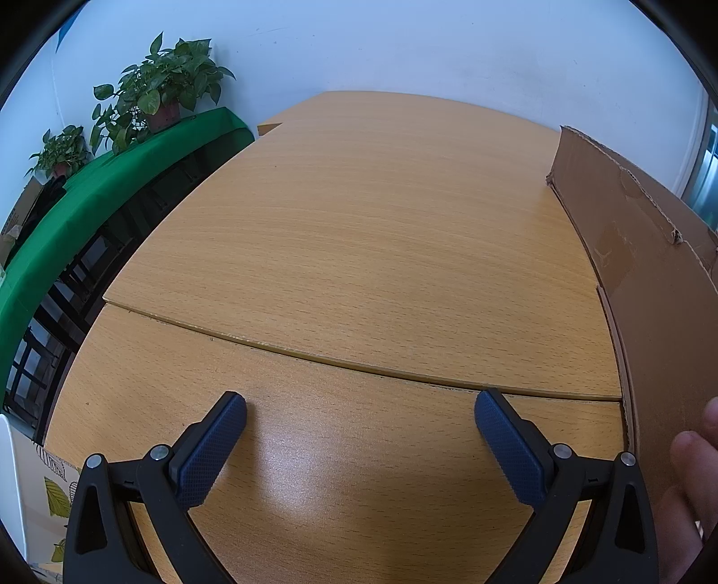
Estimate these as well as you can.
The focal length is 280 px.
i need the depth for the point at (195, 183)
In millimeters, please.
798 millimeters
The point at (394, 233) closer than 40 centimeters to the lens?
yes
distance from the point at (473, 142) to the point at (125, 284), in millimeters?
447 millimeters
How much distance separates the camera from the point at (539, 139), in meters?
0.399 meters
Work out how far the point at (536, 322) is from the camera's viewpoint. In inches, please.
5.6 inches
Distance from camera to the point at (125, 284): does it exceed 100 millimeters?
yes
